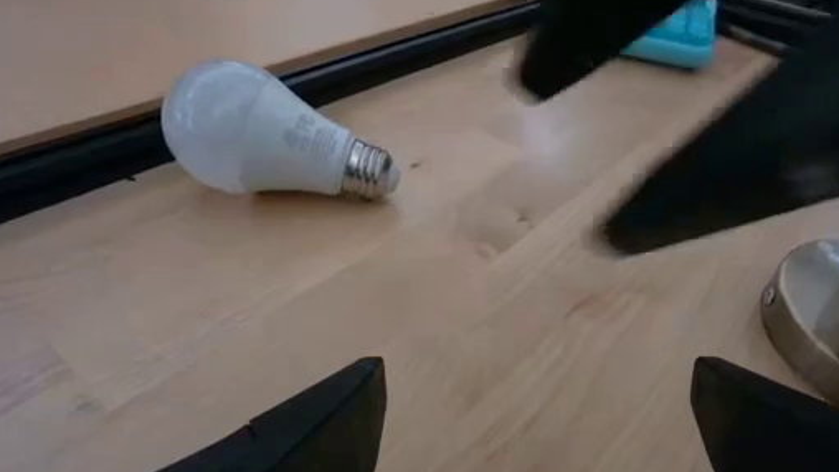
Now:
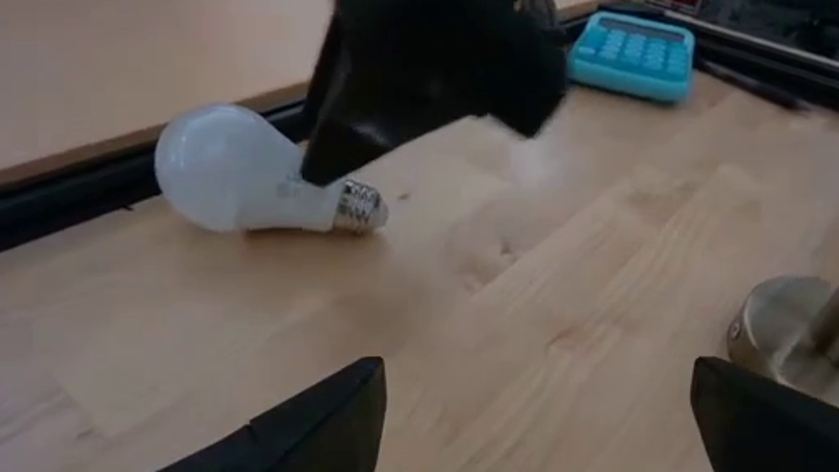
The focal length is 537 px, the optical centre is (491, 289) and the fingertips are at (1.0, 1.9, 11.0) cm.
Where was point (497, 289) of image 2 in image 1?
[514, 257]
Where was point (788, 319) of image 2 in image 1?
[828, 284]
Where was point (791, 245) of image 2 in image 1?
[827, 209]
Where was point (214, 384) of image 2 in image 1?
[220, 354]
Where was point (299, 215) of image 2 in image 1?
[307, 176]
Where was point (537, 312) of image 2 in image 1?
[556, 281]
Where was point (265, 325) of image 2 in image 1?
[273, 295]
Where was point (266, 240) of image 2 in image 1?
[276, 206]
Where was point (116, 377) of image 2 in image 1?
[118, 347]
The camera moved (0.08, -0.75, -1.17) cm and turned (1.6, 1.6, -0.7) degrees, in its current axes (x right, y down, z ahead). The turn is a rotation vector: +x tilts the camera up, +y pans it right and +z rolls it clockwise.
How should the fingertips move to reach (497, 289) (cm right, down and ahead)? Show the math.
Match in image 1: (514, 257)
Lens distortion: small
Corrected for the turn = (514, 257) rotated by (-1.6, -1.6, 0.7) degrees = (499, 272)
Parallax in y = 272 - 289 = -17 px
Pixels from centre = 272 - 289 = -17 px
Depth = (focal length * move down - pixels from centre * move ahead) / parallax = (537 * (-0.75) - (-17) * (-1.17)) / (-17) = (-402.75 - 19.89) / (-17) = -422.64 / (-17) = 24.9 cm
Right of the camera = (x - centre x) * depth / focal length = (497 - 491) * 24.9 / 537 = 0.3 cm
Down from the camera = (y - centre y) * depth / focal length = (289 - 289) * 24.9 / 537 = 0.0 cm
Offset = (right, down, depth) - fingertips = (0.3, 0.0, 24.9) - (1.0, 1.9, 11.0) = (-0.7, -1.9, 13.9) cm
Would the fingertips close on that exact spot? no
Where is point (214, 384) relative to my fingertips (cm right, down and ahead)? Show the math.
Match in image 1: (220, 354)
Lens distortion: small
Corrected for the turn = (220, 354) rotated by (-1.6, -1.6, 0.7) degrees = (199, 367)
Parallax in y = 367 - 384 = -17 px
Pixels from centre = 367 - 289 = 78 px
Depth = (focal length * move down - pixels from centre * move ahead) / parallax = (537 * (-0.75) - 78 * (-1.17)) / (-17) = (-402.75 - (-91.26)) / (-17) = -311.49 / (-17) = 18.3 cm
Right of the camera = (x - centre x) * depth / focal length = (214 - 491) * 18.3 / 537 = -9.4 cm
Down from the camera = (y - centre y) * depth / focal length = (384 - 289) * 18.3 / 537 = 3.2 cm
Offset = (right, down, depth) - fingertips = (-9.4, 3.2, 18.3) - (1.0, 1.9, 11.0) = (-10.4, 1.3, 7.3) cm
Would the fingertips close on that exact spot? no
